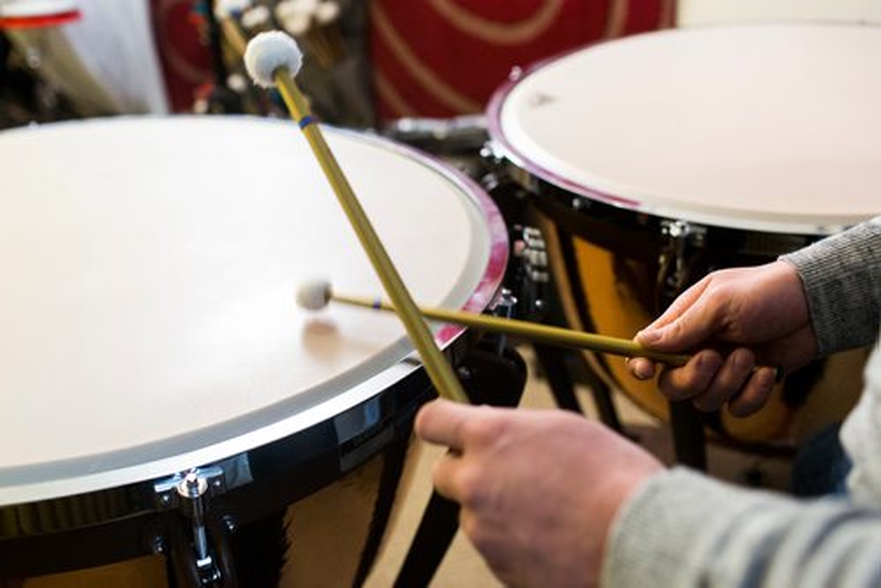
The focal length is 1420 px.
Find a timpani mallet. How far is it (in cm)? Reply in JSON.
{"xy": [487, 323], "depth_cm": 113.4}
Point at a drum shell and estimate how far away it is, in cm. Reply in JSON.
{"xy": [636, 294], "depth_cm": 155.5}
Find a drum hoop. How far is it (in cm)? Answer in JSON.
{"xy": [525, 159], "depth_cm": 157.8}
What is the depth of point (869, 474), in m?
0.999
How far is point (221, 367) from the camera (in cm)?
118.7
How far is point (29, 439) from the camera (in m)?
1.107
